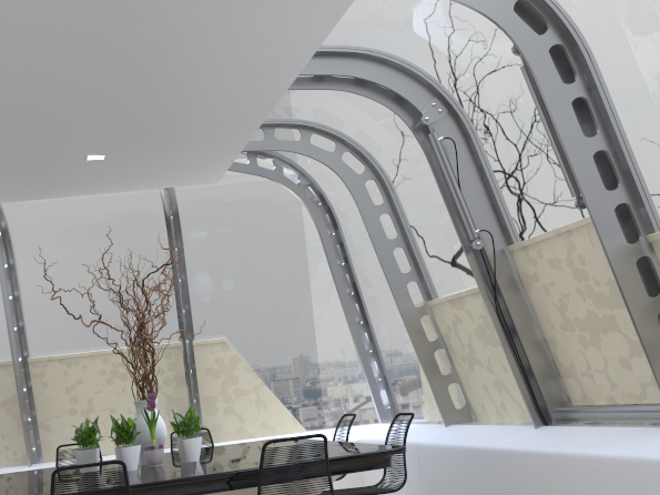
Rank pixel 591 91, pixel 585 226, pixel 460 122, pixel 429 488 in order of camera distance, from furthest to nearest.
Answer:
1. pixel 429 488
2. pixel 460 122
3. pixel 585 226
4. pixel 591 91

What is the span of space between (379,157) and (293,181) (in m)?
1.60

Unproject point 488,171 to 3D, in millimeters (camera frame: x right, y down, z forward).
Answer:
(1040, -498, 6413)

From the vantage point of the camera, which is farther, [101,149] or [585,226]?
[101,149]

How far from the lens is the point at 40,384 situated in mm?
9464

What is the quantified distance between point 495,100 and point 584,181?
1.22m

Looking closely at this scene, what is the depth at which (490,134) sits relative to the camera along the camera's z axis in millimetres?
6231

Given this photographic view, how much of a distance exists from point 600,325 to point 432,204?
203cm

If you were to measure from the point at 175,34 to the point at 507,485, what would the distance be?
3474 mm

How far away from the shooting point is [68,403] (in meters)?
9.50

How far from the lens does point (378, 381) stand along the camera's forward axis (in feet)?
31.7

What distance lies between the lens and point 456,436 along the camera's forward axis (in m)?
7.27

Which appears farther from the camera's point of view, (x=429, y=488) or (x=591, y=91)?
(x=429, y=488)

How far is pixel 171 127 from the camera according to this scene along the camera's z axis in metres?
6.40

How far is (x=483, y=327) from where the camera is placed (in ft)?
23.4

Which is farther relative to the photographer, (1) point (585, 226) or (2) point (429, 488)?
(2) point (429, 488)

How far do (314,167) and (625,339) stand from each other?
401cm

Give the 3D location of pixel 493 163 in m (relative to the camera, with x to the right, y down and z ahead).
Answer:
(1.06, -0.54, 6.33)

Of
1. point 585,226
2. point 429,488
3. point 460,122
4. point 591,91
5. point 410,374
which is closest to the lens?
point 591,91

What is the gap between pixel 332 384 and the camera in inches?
383

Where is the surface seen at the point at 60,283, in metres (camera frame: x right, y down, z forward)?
(-2.53, 0.34, 9.42)

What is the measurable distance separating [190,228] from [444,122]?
3664mm

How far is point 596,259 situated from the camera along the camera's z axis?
549 centimetres
